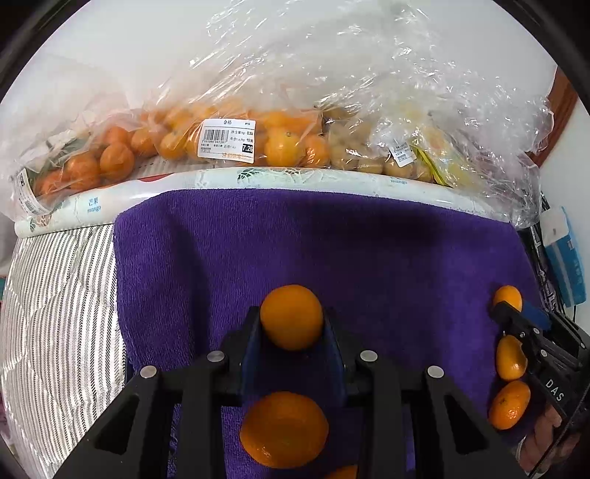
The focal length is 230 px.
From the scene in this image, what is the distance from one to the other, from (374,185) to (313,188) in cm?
4.7

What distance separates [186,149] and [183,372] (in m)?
0.183

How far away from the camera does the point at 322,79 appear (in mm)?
163

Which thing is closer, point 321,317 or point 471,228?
point 321,317

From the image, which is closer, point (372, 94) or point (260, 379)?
point (260, 379)

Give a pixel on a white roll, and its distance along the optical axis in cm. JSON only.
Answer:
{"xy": [259, 176], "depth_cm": 14.0}

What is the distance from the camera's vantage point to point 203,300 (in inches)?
4.82

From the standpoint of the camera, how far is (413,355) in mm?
122

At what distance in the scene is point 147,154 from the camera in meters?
0.179

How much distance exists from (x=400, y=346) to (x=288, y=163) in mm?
156

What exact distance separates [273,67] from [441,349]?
26.6 centimetres

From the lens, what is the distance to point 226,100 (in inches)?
6.54

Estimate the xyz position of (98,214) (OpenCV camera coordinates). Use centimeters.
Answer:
(-15.4, -3.3, 13.1)

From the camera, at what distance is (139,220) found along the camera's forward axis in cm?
10.7

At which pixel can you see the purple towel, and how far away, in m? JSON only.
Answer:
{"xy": [295, 240], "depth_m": 0.141}

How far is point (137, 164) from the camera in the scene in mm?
177

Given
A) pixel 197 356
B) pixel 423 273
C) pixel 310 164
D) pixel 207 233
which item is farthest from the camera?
pixel 310 164

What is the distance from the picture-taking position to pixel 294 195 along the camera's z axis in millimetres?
132

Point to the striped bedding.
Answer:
(55, 313)

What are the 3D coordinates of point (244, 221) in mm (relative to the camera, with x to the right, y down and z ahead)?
(-28, -20, 132)
